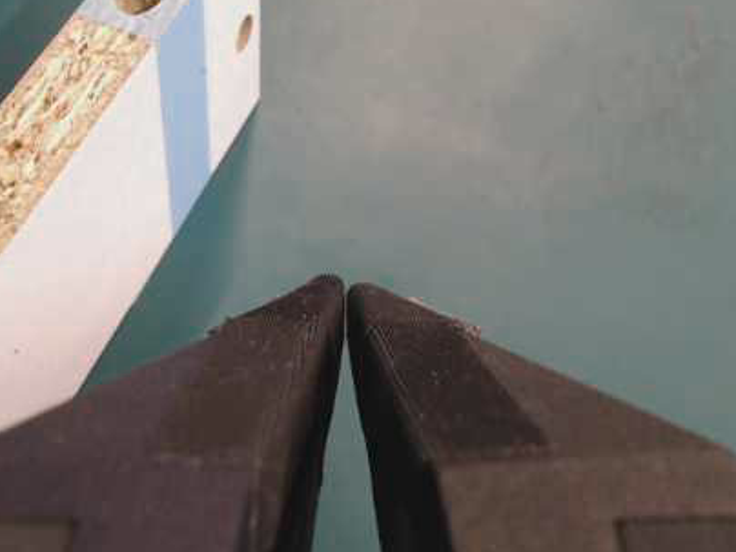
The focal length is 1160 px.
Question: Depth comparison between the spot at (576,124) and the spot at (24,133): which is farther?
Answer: spot at (576,124)

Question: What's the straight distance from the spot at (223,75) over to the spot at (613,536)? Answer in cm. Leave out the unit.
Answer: 15.5

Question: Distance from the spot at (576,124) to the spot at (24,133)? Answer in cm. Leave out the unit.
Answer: 12.4

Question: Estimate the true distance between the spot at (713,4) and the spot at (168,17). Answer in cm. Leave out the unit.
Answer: 14.5

